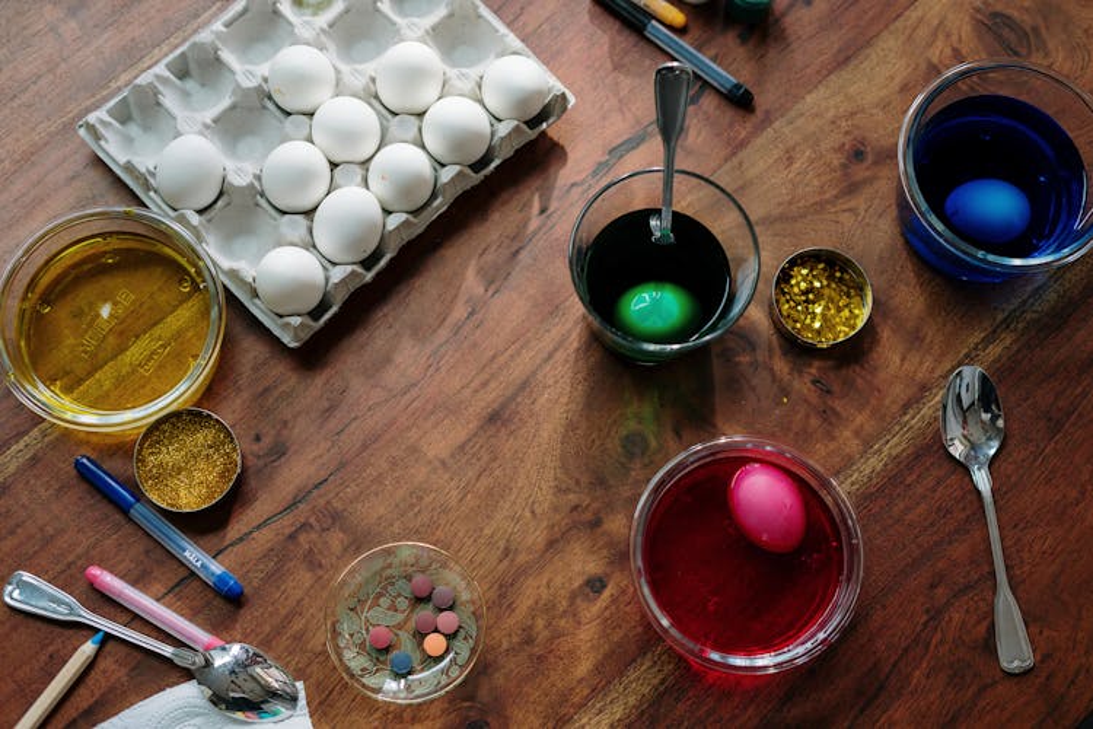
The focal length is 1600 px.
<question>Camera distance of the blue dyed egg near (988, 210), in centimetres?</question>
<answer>The blue dyed egg near (988, 210) is at a depth of 102.0cm.</answer>
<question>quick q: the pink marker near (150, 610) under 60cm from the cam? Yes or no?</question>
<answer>no</answer>
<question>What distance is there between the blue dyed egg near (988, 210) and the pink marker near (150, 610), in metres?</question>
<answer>distance from the blue dyed egg near (988, 210) to the pink marker near (150, 610) is roughly 0.591m</answer>
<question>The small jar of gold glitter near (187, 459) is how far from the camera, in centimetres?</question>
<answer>The distance between the lens and the small jar of gold glitter near (187, 459) is 103.7cm.</answer>
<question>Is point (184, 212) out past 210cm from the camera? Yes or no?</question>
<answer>no</answer>
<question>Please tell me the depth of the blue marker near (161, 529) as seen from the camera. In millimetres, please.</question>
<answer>The range from the camera to the blue marker near (161, 529) is 1024mm.</answer>
